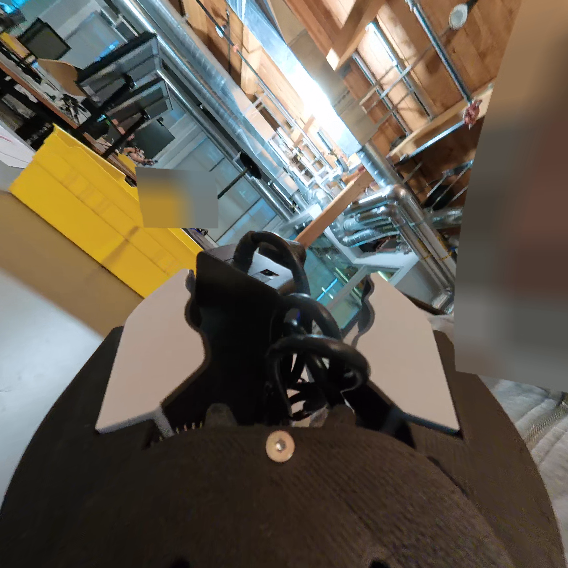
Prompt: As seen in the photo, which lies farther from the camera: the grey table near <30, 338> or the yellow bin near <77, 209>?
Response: For the grey table near <30, 338> versus the yellow bin near <77, 209>, the deeper object is the yellow bin.

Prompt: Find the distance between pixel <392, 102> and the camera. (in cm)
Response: The camera is separated from pixel <392, 102> by 282 centimeters.

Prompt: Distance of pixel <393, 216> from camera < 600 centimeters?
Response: yes

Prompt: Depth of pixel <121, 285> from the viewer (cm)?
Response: From where the picture was taken, pixel <121, 285> is about 34 centimeters away.

